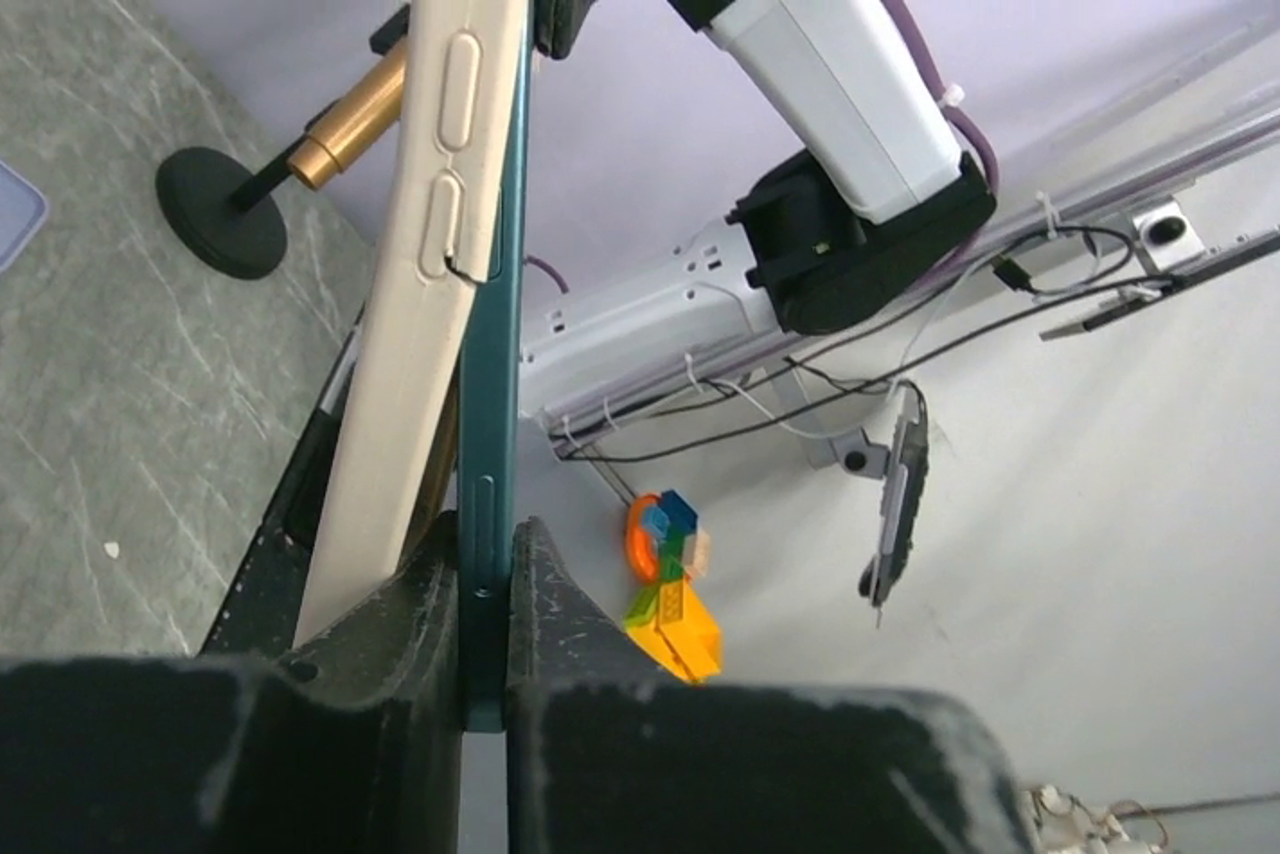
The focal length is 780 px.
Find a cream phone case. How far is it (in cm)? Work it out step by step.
Pixel: (453, 223)
Edge pixels: (366, 313), (462, 331)
Apparent span = sqrt((462 - 366)^2 + (331 - 313)^2) = 98 px
Real span ≈ 1.2 cm
Depth = focal length * real span / apparent span = 780 * 1.2 / 98 = 9.6 cm
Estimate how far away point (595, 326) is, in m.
0.504
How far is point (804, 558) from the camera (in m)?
1.335
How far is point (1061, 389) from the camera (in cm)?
104.9
